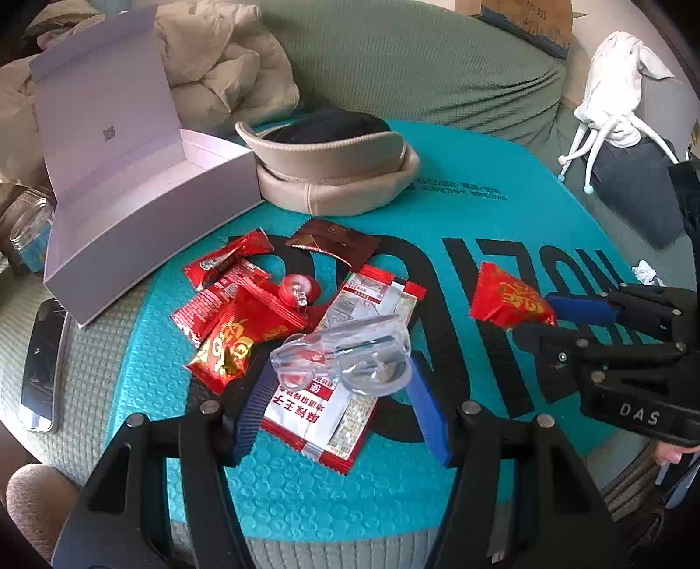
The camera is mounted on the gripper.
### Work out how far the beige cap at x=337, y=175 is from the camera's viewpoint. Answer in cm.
Depth: 21.3 centimeters.

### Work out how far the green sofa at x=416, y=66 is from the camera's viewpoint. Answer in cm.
Depth: 43.4 centimeters.

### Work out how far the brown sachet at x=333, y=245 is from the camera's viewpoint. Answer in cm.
Depth: 21.2 centimeters.

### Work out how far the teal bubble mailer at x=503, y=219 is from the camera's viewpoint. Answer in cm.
Depth: 28.0 centimeters.

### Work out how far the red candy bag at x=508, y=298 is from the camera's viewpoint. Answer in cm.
Depth: 13.4 centimeters.

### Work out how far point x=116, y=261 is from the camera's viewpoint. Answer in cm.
Depth: 15.8 centimeters.

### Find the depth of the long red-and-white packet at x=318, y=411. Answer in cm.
13.1 centimeters or so.

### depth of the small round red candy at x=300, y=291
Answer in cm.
Estimated at 16.0 centimeters.

